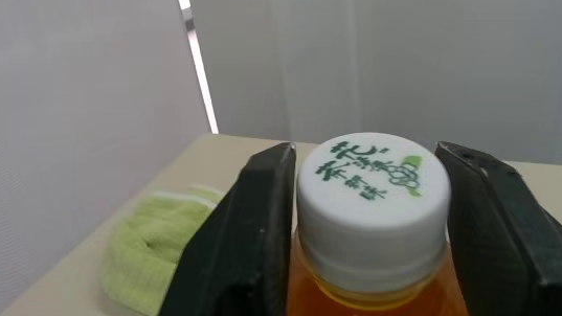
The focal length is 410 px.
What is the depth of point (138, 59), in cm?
65.4
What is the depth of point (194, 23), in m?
0.83
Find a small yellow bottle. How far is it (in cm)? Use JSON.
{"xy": [375, 297], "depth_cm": 7.6}
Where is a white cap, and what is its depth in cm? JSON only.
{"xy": [373, 190], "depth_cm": 7.7}
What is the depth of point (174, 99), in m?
0.73
